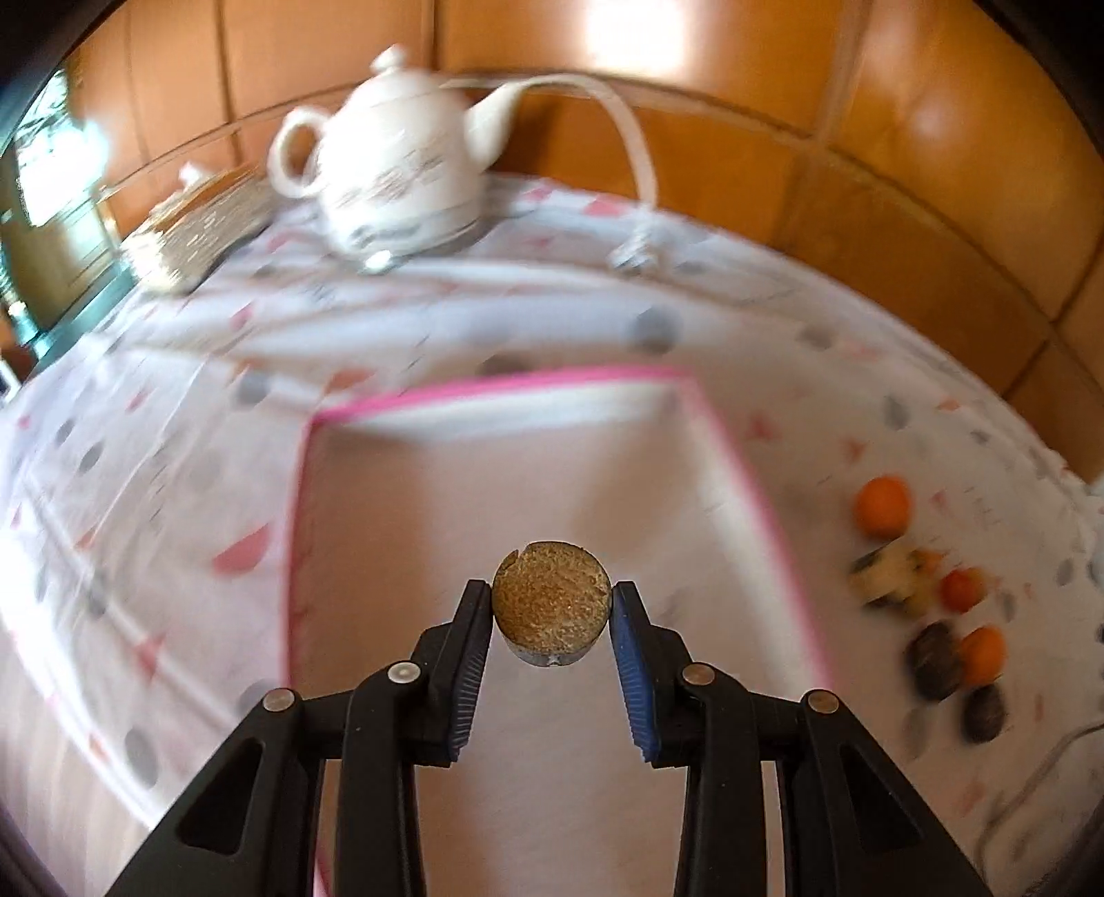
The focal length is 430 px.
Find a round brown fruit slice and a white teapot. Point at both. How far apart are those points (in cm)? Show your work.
Round brown fruit slice: pixel (553, 599), depth ~ 10.1 cm
White teapot: pixel (394, 166), depth ~ 23.5 cm
Gap in the image plane ~ 28.6 cm
Depth gap = 23.5 - 10.1 = 13.4 cm
Total distance = sqrt(gap in the image plane**2 + depth gap**2) = sqrt(28.6**2 + 13.4**2) = 31.6 cm
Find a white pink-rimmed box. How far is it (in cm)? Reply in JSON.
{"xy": [680, 379], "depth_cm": 20.1}
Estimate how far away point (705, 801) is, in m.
0.042
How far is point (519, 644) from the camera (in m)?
0.097
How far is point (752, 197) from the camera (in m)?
0.305
